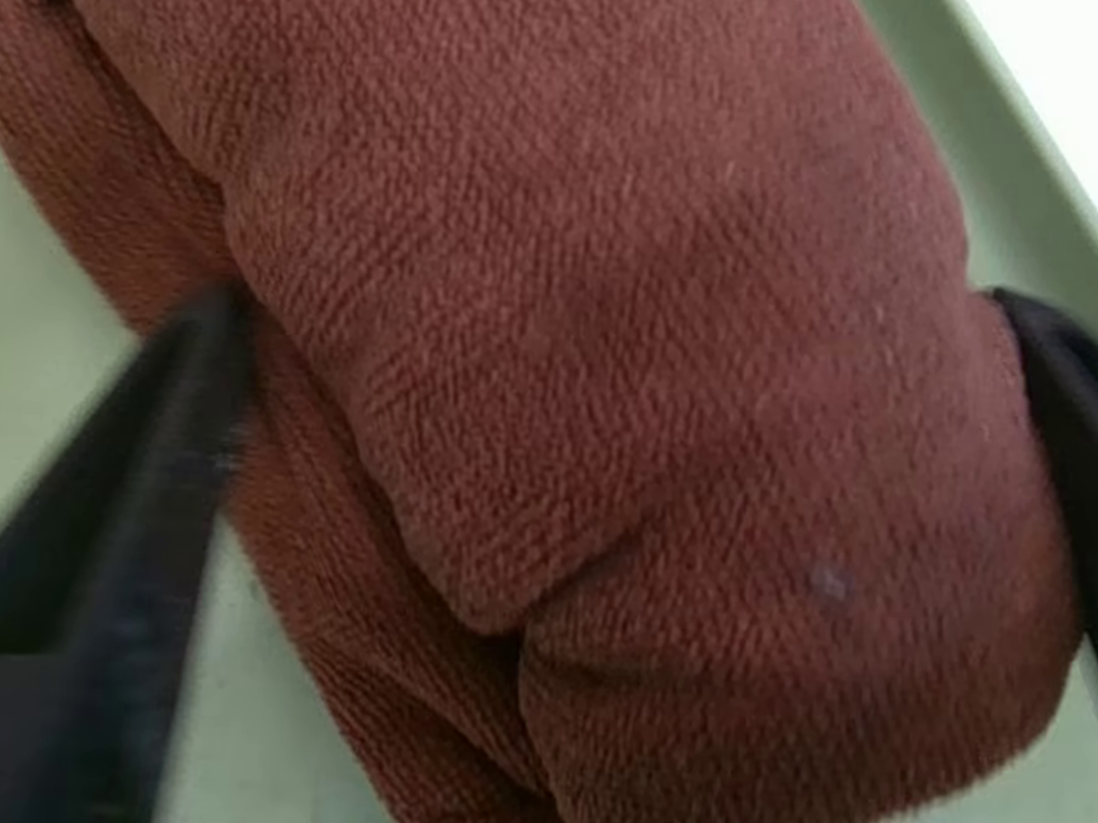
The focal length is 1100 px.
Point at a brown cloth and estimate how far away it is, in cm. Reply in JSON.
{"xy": [418, 56], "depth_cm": 8.8}
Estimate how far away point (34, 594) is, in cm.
8.1
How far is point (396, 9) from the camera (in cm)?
8.8
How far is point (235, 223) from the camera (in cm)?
10.3
